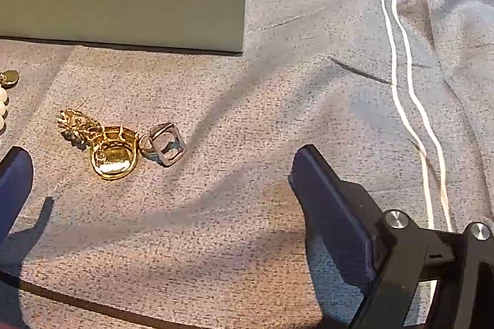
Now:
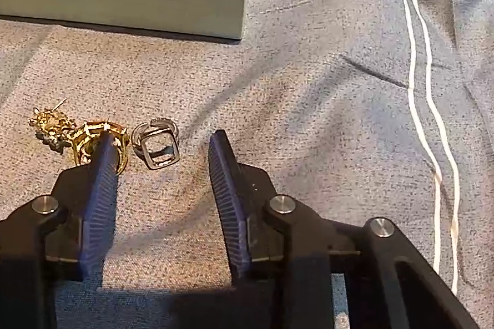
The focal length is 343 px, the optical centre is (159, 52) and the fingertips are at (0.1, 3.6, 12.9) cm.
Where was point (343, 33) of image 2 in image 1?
[330, 40]
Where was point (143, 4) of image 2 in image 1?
[157, 23]
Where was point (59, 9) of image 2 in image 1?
[78, 31]
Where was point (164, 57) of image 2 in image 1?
[177, 68]
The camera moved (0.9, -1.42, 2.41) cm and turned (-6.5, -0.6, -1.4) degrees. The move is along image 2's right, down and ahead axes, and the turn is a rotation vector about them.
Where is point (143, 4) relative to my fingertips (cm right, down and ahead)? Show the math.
In image 1: (157, 23)
Lens distortion: small
With the camera's turn undone = (157, 23) rotated by (6.5, 0.6, 1.4) degrees = (162, -17)
Disparity in y = -17 − 4 = -21 px
Pixels from centre = -17 − 52 = -69 px
Depth = (focal length × move down − pixels from centre × move ahead) / disparity = (343 × (-1.42) − (-69) × 2.41) / (-21) = (-487.06 − (-166.29)) / (-21) = -320.77 / (-21) = 15.3 cm
Right of the camera = (x − centre x) × depth / focal length = (143 − 159) × 15.3 / 343 = -0.7 cm
Down from the camera = (y − centre y) × depth / focal length = (4 − 52) × 15.3 / 343 = -2.1 cm
Offset = (right, down, depth) − fingertips = (-0.7, -2.1, 15.3) − (0.1, 3.6, 12.9) = (-0.8, -5.7, 2.4) cm
Between the fingers? no
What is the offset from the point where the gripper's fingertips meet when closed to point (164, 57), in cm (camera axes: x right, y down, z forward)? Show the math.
In image 1: (177, 68)
Lens distortion: small
With the camera's turn undone = (177, 68) rotated by (6.5, 0.6, 1.4) degrees = (181, 30)
Disparity in y = 30 − 57 = -27 px
Pixels from centre = 30 − 52 = -22 px
Depth = (focal length × move down − pixels from centre × move ahead) / disparity = (343 × (-1.42) − (-22) × 2.41) / (-27) = (-487.06 − (-53.02)) / (-27) = -434.04 / (-27) = 16.1 cm
Right of the camera = (x − centre x) × depth / focal length = (164 − 159) × 16.1 / 343 = 0.2 cm
Down from the camera = (y − centre y) × depth / focal length = (57 − 52) × 16.1 / 343 = 0.2 cm
Offset = (right, down, depth) − fingertips = (0.2, 0.2, 16.1) − (0.1, 3.6, 12.9) = (0.1, -3.4, 3.2) cm
Between the fingers? no
